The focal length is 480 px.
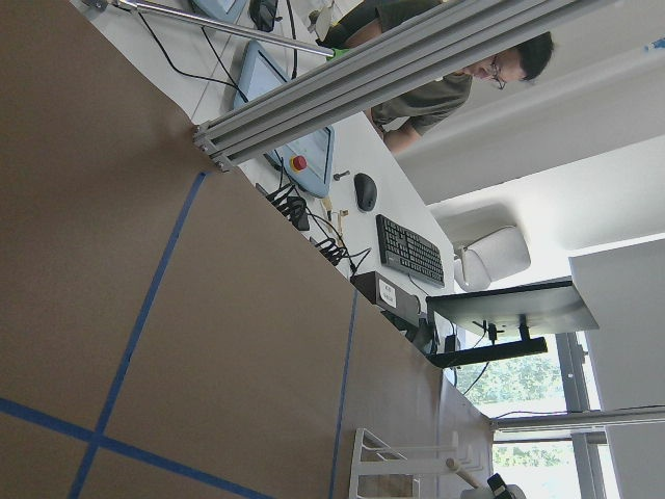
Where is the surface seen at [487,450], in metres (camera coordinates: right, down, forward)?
(0.435, 0.557, 1.356)

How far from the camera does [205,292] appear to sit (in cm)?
59.8

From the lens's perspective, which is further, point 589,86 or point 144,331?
point 589,86

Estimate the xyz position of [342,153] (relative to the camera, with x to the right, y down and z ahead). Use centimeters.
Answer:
(2.4, -25.6, 124.9)

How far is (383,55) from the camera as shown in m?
0.505

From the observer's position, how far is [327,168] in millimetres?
1093

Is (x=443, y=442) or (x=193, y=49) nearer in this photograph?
(x=193, y=49)

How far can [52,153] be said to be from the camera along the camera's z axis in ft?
1.548

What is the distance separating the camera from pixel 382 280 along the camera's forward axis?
1.120 metres

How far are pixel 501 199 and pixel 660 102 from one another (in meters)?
0.766

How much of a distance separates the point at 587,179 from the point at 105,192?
226.9cm

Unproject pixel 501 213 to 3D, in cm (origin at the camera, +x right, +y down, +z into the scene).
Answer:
(87.4, -20.0, 250.8)

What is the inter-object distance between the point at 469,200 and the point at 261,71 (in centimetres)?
171.0

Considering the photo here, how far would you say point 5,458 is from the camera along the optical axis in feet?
1.241

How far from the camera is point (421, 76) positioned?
0.518m

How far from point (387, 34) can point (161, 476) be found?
0.507 m

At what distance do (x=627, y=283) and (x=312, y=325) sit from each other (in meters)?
2.355

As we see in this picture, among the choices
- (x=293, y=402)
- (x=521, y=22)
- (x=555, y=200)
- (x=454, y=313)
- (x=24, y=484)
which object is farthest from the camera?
(x=555, y=200)

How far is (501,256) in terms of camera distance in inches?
102.14

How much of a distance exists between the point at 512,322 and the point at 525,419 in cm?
31.6

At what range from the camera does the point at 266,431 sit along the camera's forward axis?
2.077 ft

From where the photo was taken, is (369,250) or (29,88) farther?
(369,250)

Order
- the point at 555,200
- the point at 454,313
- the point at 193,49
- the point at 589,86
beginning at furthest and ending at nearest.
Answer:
the point at 555,200 → the point at 589,86 → the point at 454,313 → the point at 193,49
